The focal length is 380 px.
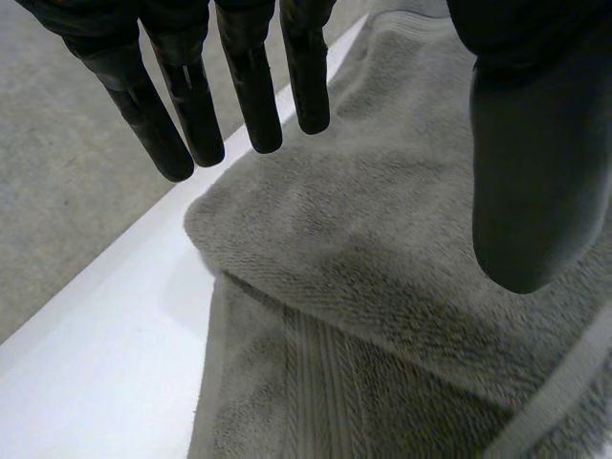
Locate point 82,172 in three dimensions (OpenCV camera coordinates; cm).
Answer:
(-38.2, -10.2, 63.4)

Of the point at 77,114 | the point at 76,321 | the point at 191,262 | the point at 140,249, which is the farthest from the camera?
the point at 77,114

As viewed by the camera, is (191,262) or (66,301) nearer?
(191,262)

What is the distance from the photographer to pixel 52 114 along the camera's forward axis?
0.599 meters

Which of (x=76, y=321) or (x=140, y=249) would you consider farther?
(x=140, y=249)

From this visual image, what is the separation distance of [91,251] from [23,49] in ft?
1.086

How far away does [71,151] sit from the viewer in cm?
62.0

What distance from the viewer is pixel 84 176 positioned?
2.090 ft

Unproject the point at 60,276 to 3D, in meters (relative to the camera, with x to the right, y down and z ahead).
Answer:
(-0.423, 0.076, 0.640)

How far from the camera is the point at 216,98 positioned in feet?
2.439

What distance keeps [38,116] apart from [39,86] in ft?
0.150

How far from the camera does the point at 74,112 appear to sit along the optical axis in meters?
0.615

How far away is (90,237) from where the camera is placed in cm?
65.6

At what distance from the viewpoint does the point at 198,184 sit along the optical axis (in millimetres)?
633

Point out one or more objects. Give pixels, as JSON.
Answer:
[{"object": "ribbed band", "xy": [325, 383]}]

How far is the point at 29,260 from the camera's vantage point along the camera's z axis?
2.005 feet

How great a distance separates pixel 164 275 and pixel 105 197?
336 mm

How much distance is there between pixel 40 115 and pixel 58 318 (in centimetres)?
32.4
